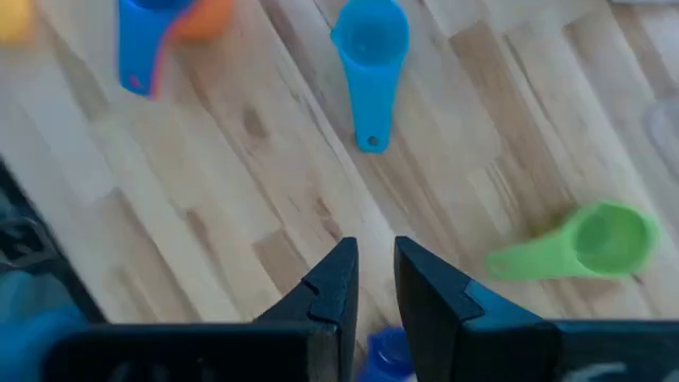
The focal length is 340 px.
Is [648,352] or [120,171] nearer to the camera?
[648,352]

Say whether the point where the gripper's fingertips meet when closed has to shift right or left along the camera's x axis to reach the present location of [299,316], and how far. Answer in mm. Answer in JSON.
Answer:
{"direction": "left", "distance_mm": 19}

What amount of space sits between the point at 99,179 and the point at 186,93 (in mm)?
131

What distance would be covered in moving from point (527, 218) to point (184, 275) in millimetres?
351

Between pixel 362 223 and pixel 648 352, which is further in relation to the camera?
pixel 362 223

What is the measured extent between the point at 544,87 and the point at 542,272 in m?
0.167

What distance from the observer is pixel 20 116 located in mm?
352

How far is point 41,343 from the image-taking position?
1.174 ft

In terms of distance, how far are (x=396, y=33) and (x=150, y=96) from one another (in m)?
0.220

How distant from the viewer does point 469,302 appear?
6.4cm

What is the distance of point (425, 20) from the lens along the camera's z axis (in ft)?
1.032

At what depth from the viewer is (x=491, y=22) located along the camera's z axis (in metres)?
0.311

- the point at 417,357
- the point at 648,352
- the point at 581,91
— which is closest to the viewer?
the point at 648,352

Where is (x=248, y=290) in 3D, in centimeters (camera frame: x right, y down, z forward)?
(-10.1, 10.1, 35.5)

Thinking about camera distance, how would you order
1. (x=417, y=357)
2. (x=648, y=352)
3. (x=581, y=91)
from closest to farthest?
(x=648, y=352)
(x=417, y=357)
(x=581, y=91)

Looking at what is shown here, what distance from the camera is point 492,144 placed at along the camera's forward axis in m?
0.322

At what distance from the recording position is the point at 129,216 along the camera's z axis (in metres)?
0.355

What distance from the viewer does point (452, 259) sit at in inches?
13.28

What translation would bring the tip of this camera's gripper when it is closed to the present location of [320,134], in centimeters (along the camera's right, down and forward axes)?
(-3.5, -7.5, 22.4)

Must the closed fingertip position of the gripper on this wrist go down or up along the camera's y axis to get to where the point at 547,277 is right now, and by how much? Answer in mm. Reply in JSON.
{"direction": "down", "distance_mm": 56}

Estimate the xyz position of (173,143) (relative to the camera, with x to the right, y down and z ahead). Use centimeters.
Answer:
(-17.4, -4.9, 34.4)

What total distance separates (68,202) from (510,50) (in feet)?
1.534

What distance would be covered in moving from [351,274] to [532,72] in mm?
316

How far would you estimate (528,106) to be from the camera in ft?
1.038

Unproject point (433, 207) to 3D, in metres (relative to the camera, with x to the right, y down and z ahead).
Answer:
(0.084, 0.014, 0.333)

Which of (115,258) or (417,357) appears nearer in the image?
(417,357)

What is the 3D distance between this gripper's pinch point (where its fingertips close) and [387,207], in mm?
229
